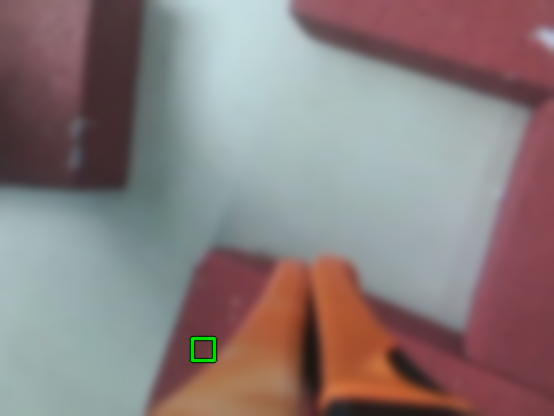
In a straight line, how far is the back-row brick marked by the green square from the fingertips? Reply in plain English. Straight-line range from the fingertips to the back-row brick marked by the green square: 15.6 centimetres.
